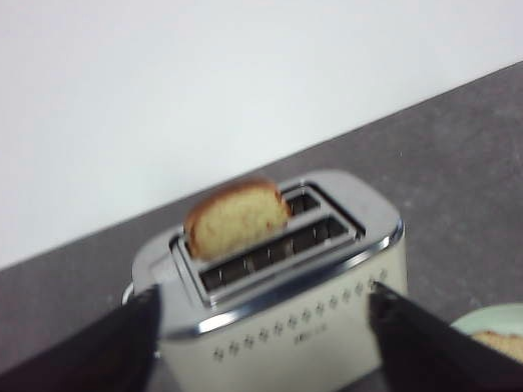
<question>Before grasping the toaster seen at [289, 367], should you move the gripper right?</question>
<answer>yes</answer>
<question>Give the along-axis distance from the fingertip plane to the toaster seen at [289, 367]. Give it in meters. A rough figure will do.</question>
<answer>Estimated 0.22m.</answer>
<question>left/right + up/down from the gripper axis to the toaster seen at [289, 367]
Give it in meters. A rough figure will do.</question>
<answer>Shift 0.02m right and 0.21m down.</answer>
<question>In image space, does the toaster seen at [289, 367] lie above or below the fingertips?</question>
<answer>The toaster seen at [289, 367] appears below the fingertips in the photo.</answer>
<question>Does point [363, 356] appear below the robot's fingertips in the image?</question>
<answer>Yes.</answer>
